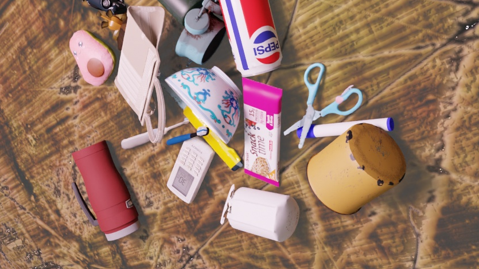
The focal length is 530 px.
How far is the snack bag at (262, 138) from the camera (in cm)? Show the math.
Edges: (262, 82), (262, 180)
Actual size across the line of sight ≈ 15.6 cm
Size in the image = 180 − 82 = 98 px
Depth = focal length × actual size / size in the image = 530 × 15.6 / 98 = 84.4 cm
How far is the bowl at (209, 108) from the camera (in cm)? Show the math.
Edges: (169, 76), (229, 141)
Actual size across the line of sight ≈ 14.3 cm
Size in the image = √((229 − 169)² + (141 − 76)²) = 88 px
Depth = focal length × actual size / size in the image = 530 × 14.3 / 88 = 86.1 cm
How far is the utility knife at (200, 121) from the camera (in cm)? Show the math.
Edges: (169, 75), (242, 166)
Actual size across the line of sight ≈ 20.6 cm
Size in the image = √((242 − 169)² + (166 − 75)²) = 117 px
Depth = focal length × actual size / size in the image = 530 × 20.6 / 117 = 93.3 cm
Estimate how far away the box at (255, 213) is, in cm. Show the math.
Edges: (225, 202), (297, 222)
Actual size across the line of sight ≈ 12.7 cm
Size in the image = √((297 − 225)² + (222 − 202)²) = 75 px
Depth = focal length × actual size / size in the image = 530 × 12.7 / 75 = 89.7 cm
